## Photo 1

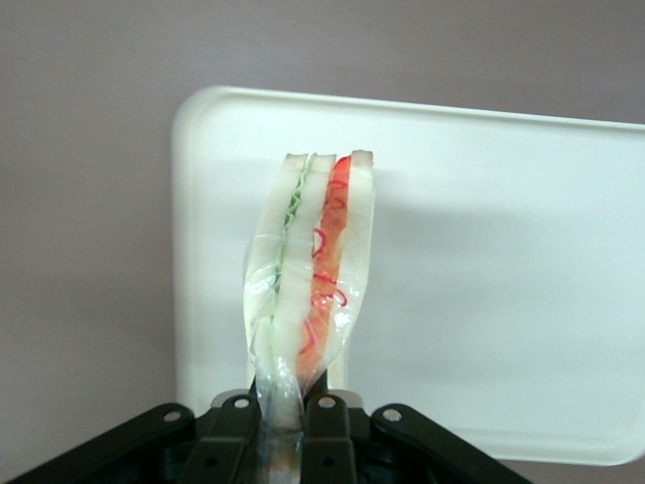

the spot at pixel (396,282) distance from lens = 289 millimetres
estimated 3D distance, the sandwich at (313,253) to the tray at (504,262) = 194 millimetres
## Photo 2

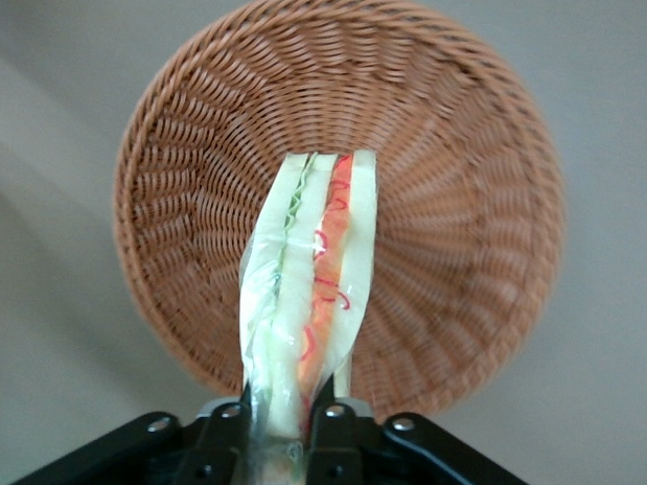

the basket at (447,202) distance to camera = 291 millimetres
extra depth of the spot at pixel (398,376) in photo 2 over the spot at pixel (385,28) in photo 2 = 57 millimetres
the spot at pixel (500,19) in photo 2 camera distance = 267 millimetres
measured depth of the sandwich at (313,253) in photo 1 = 145 millimetres
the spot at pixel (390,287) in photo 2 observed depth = 311 millimetres
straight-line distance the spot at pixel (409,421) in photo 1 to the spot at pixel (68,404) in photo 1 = 330 millimetres
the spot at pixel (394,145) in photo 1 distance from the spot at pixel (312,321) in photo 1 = 169 millimetres
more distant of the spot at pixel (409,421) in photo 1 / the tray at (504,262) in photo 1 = the tray at (504,262) in photo 1
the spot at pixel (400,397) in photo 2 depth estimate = 292 millimetres
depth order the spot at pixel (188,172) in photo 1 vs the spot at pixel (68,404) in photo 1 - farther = the spot at pixel (68,404) in photo 1
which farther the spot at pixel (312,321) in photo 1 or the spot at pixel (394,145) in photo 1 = the spot at pixel (394,145) in photo 1
